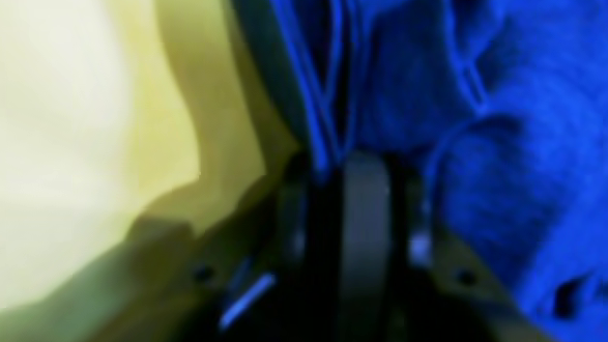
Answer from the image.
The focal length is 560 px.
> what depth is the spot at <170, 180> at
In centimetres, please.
~10.5 cm
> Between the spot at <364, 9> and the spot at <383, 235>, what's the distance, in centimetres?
~5.1 cm
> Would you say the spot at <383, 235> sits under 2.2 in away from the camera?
No
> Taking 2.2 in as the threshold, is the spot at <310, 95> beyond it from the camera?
Yes
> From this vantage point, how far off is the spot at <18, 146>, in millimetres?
~89 mm
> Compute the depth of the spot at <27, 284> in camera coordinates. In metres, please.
~0.092 m
